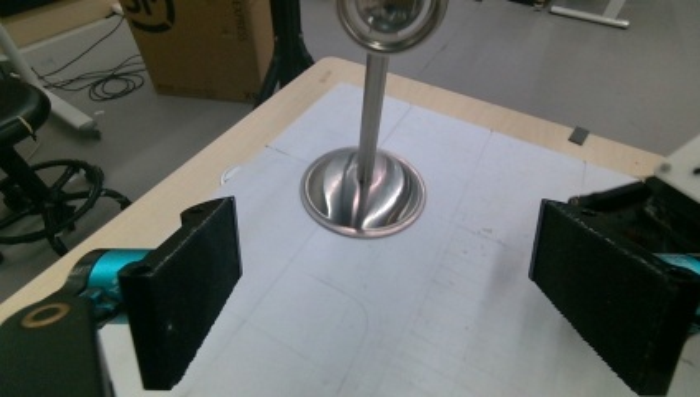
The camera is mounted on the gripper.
Judging by eye, pixel <383, 373> is 11.4 inches from the camera.
Given pixel <468, 363> and pixel <664, 369>, the farther one from the lens is pixel <468, 363>.
The scene depth at pixel <156, 138> is 56.0 inches.
Between pixel <514, 33> and pixel <256, 255>, the more distant from the lens is pixel <514, 33>.
The camera sees pixel <469, 37> at a depth of 87.1 inches.
